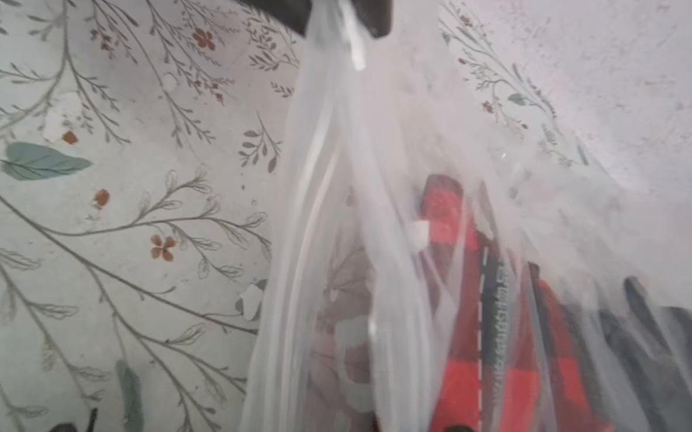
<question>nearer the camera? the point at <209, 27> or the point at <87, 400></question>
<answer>the point at <87, 400></answer>
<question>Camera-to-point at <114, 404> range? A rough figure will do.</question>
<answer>13 cm</answer>
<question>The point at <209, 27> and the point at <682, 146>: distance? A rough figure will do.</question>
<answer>52 cm</answer>
